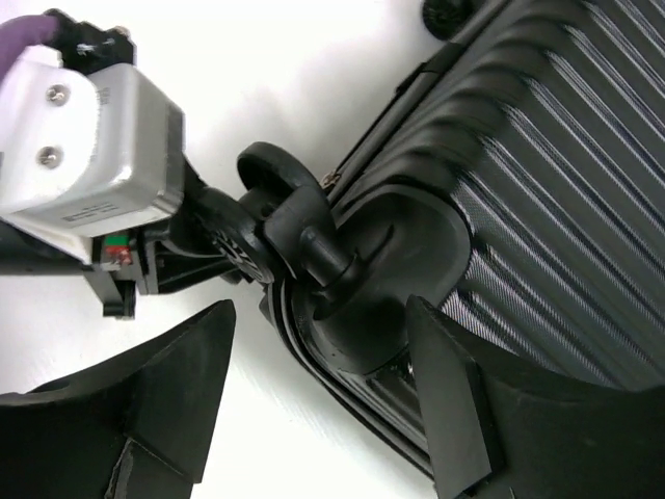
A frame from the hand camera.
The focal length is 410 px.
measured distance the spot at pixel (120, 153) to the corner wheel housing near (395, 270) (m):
0.119
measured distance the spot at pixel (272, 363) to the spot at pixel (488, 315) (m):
0.218
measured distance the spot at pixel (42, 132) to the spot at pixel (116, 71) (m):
0.030
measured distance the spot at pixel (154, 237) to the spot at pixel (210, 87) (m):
0.243
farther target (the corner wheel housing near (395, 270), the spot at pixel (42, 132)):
corner wheel housing near (395, 270)
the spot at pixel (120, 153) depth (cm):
11.7
